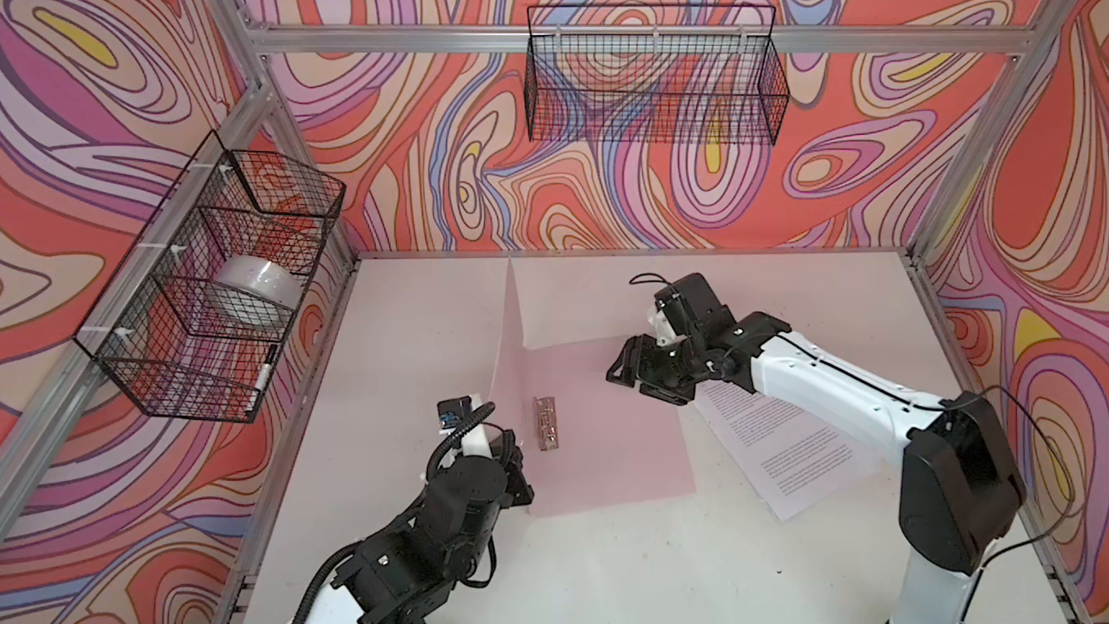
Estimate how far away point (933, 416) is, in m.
0.506
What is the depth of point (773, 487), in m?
0.914
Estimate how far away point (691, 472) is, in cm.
92.2
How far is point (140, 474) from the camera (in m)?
0.720
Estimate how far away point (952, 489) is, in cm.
47.2
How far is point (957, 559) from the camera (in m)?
0.493
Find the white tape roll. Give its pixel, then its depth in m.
(249, 287), 0.725 m
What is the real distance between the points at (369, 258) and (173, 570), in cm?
66.5
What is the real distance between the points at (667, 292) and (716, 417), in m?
0.361
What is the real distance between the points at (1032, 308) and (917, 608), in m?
0.579
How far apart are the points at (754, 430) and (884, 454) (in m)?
0.448
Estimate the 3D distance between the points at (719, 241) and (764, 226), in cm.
9.8
